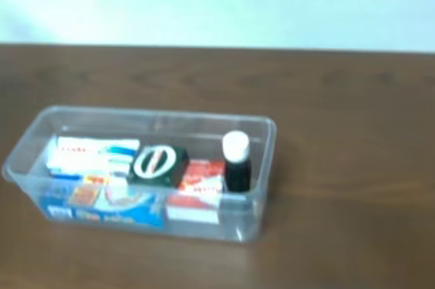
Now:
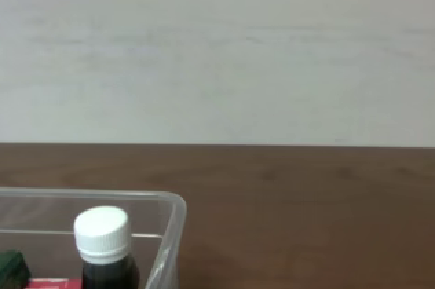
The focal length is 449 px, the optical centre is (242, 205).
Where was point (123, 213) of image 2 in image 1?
[246, 137]
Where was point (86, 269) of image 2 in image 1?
[227, 164]
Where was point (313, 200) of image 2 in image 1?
[356, 102]
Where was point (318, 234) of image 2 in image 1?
[355, 130]
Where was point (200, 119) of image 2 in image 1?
[278, 29]
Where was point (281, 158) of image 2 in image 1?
[338, 63]
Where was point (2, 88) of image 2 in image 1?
[131, 6]
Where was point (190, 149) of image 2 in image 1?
[270, 52]
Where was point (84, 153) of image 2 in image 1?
[193, 56]
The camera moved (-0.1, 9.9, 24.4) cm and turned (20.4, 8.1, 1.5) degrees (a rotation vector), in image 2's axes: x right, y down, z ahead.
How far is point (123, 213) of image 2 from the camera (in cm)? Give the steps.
Same point in image 1: (246, 137)
Lens distortion: small
Corrected for the turn = (246, 137) rotated by (-20.4, -8.1, -1.5) degrees = (182, 300)
Shift in y = 300 − 213 = 87 px
Pixels from centre = 300 − 205 = 95 px
Depth = (focal length × move down − pixels from centre × move ahead) / shift = (449 × 9.9 − 95 × 24.4) / 87 = (4445.1 − 2318) / 87 = 2127.1 / 87 = 24.4 cm
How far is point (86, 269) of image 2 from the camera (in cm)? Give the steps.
Same point in image 1: (227, 164)
Lens distortion: small
Corrected for the turn = (227, 164) rotated by (-20.4, -8.1, -1.5) degrees = (162, 329)
Shift in x = 162 − 86 = 76 px
Pixels from centre = 162 − 242 = -80 px
Depth = (focal length × move right − pixels from centre × move ahead) / shift = (449 × (-0.1) − (-80) × 24.4) / 76 = (-44.9 − (-1952)) / 76 = 1907.1 / 76 = 25.1 cm
